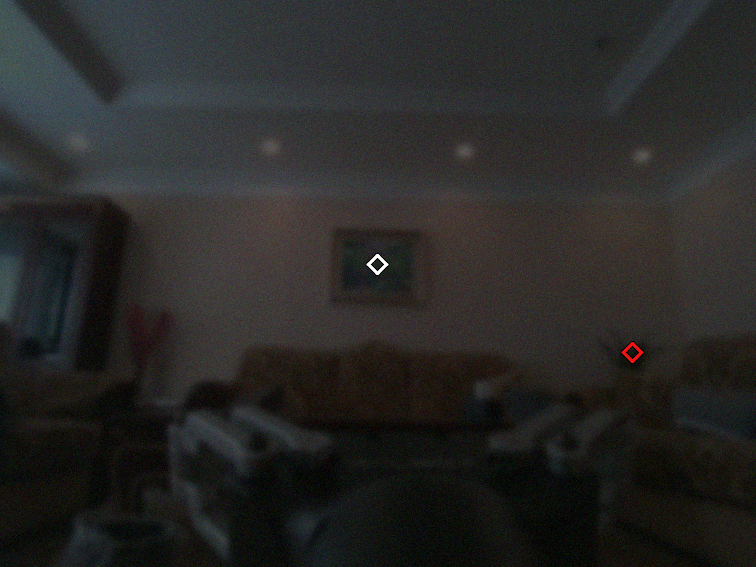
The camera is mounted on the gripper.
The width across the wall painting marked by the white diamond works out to 0.77 m.
